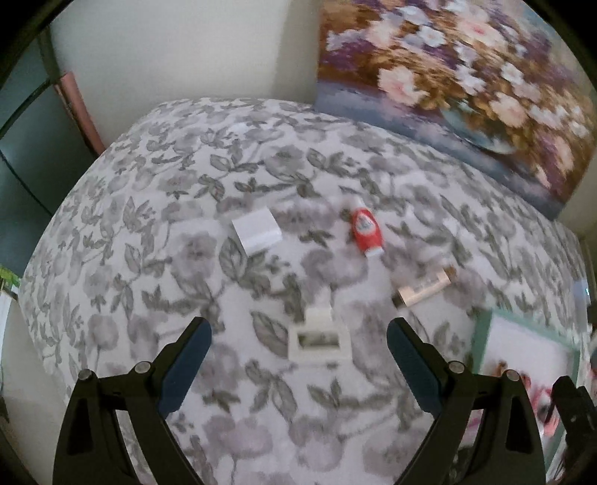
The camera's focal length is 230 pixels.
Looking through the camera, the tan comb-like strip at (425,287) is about 203 millimetres away.
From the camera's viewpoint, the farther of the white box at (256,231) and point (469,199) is point (469,199).
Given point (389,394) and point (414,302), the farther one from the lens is point (414,302).
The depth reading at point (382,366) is 189 millimetres.
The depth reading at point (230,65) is 398 millimetres.
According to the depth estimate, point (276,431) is 164 millimetres from the camera.
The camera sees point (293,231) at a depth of 259 millimetres.
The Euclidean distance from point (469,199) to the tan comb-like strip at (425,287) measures 203 millimetres.
